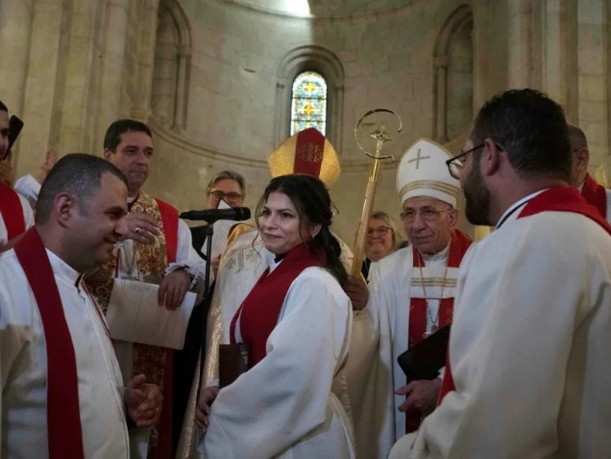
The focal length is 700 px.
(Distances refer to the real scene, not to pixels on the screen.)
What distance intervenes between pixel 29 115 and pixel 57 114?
0.35m

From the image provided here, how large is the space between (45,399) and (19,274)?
400 millimetres

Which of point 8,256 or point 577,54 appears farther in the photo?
point 577,54

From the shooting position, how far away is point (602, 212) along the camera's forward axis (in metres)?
4.00

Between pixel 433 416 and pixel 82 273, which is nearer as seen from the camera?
pixel 433 416

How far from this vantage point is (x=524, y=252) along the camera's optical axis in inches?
67.1

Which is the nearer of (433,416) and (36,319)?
(433,416)

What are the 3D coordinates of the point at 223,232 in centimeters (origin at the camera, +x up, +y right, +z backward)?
(-2, -60, -512)

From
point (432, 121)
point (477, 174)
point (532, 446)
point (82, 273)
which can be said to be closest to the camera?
point (532, 446)

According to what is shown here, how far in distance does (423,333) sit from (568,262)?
217 cm

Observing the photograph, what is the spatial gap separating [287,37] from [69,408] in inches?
477

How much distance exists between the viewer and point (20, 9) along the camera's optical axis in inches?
294

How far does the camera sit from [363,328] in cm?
372

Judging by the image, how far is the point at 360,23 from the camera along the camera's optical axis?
43.9 feet

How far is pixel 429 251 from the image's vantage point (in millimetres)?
3951

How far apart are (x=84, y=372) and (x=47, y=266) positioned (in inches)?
14.3

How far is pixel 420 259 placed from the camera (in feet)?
13.1

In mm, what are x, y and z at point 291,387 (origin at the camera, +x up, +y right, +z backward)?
(-570, -51, -2527)

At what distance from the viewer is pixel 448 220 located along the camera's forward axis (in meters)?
3.99

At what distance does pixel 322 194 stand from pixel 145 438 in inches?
49.2

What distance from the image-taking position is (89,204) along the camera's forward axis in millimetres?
2351

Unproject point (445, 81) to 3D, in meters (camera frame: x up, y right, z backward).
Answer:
(2.59, 2.45, -12.30)

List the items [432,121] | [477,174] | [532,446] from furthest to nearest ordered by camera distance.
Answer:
[432,121], [477,174], [532,446]
